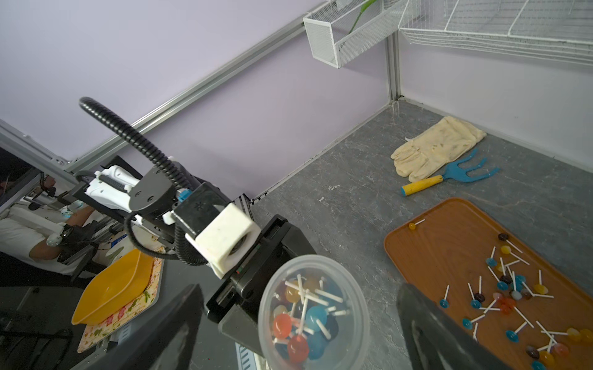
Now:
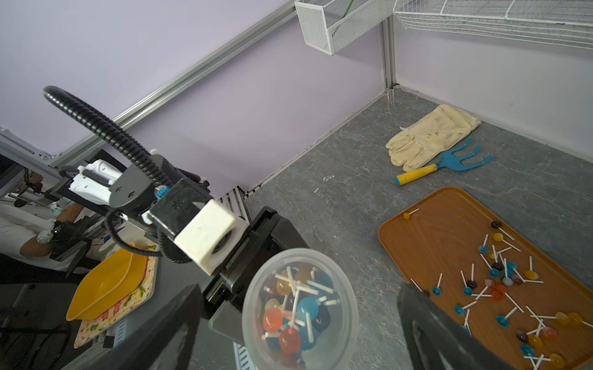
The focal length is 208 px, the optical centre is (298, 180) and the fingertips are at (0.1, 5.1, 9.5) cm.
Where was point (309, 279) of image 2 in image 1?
[318, 288]
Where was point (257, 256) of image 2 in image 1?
[267, 263]
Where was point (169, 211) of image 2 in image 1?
[191, 212]
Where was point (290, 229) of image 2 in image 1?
[300, 237]
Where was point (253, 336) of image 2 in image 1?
[268, 340]
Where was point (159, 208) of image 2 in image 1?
[182, 208]
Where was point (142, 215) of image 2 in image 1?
[163, 216]
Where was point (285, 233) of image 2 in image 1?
[296, 240]
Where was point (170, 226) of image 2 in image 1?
[191, 226]
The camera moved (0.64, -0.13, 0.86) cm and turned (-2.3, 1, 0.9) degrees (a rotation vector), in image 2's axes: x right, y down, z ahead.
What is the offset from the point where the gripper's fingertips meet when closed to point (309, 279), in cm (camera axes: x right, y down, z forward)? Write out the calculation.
Same point in image 1: (318, 288)
Lens distortion: small
With the camera's turn undone = (318, 288) rotated by (2.3, -1, -0.9) degrees = (316, 277)
Shift in x = 316 - 309 = 7 px, too small to triangulate
Depth by eye: about 11.7 cm
Right of the camera: about 0.7 cm
Down from the camera: about 5.2 cm
Offset = (right, down, depth) - fingertips = (0.7, 5.2, 11.7) - (0.1, 5.1, 9.5) = (0.6, 0.1, 2.2) cm
Between the fingers? no
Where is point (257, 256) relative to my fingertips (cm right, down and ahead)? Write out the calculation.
Same point in image 1: (267, 263)
Lens distortion: small
With the camera's turn undone = (267, 263) rotated by (2.3, -1, -0.9) degrees = (265, 254)
Shift in x = 265 - 257 = 8 px, too small to triangulate
Depth by eye: about 18.4 cm
Right of the camera: about -3.6 cm
Down from the camera: about 6.3 cm
Offset = (right, down, depth) - fingertips = (-3.6, 6.3, 18.4) - (0.1, 5.1, 9.5) = (-3.7, 1.2, 8.9) cm
Between the fingers? no
